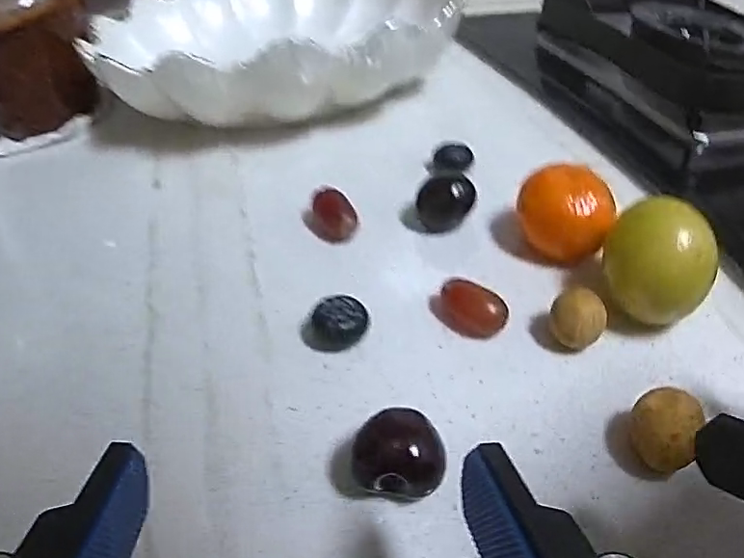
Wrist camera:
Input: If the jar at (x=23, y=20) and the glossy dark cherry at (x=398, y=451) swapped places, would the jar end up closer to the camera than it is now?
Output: Yes.
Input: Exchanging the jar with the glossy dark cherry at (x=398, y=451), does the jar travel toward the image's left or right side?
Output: Right.
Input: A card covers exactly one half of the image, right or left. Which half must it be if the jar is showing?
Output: Right.
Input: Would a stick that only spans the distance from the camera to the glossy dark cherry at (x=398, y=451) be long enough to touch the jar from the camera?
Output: No.
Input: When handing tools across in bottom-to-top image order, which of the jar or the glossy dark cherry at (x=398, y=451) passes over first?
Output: The glossy dark cherry.
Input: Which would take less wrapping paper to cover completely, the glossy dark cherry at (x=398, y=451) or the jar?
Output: The glossy dark cherry.
